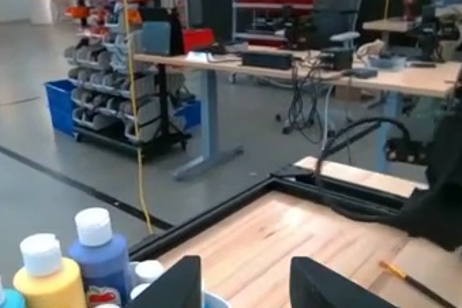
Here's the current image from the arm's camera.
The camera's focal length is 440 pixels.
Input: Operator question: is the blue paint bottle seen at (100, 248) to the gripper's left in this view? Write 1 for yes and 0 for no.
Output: 1
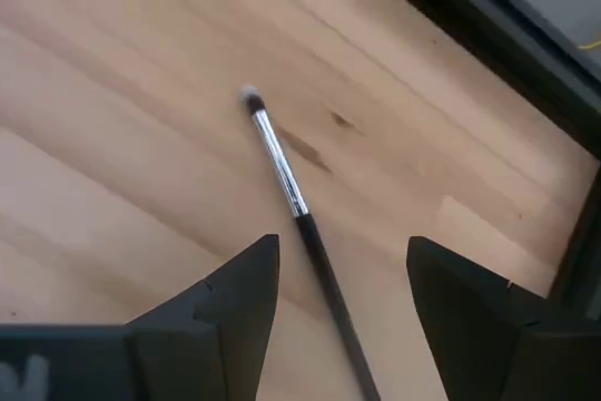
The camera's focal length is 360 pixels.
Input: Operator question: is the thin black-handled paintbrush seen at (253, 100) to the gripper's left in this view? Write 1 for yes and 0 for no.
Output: 1
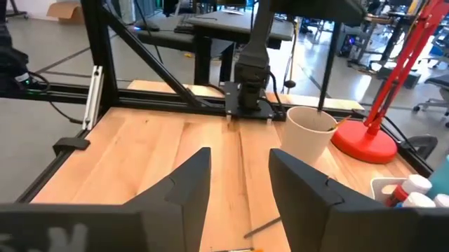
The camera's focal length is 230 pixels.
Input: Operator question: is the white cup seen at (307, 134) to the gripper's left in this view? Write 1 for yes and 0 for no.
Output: 0
